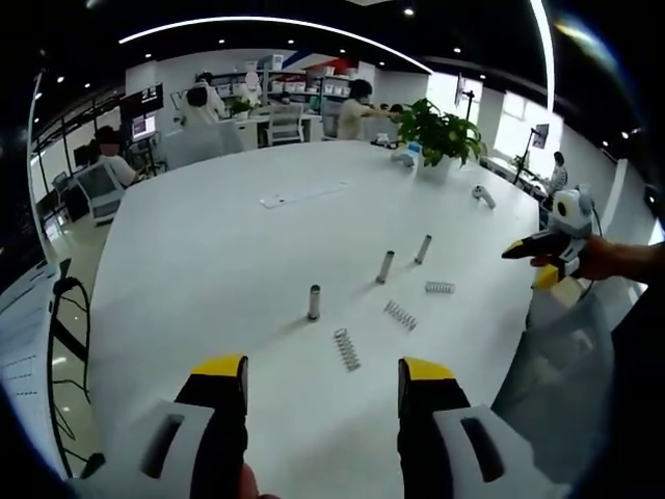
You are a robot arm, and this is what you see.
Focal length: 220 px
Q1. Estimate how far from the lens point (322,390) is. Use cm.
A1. Around 21.2 cm.

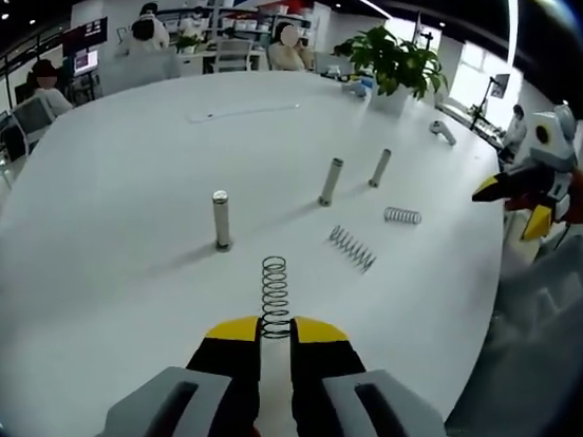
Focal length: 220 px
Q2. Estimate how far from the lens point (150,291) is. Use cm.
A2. Around 15.0 cm.

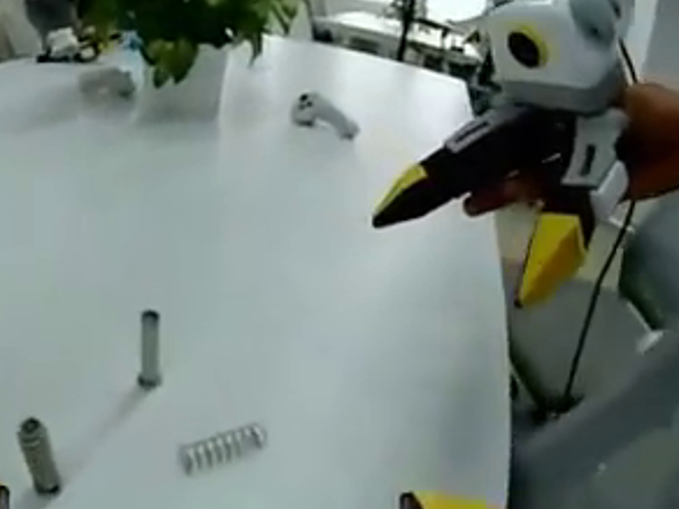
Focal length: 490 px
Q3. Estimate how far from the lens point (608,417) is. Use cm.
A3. Around 27.4 cm.

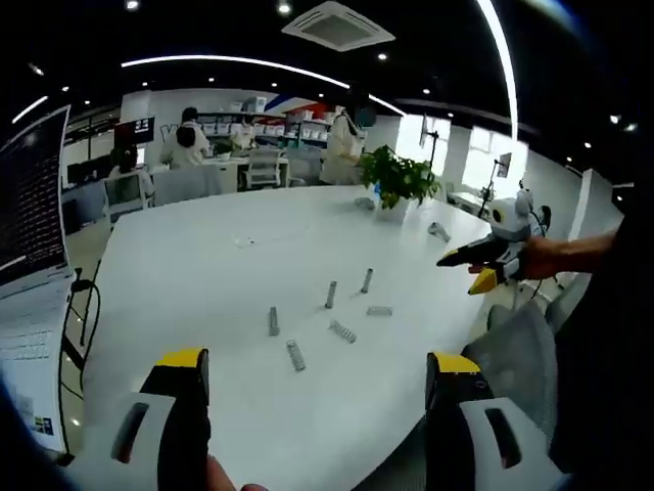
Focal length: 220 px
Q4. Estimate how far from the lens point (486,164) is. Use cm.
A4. Around 390.5 cm.

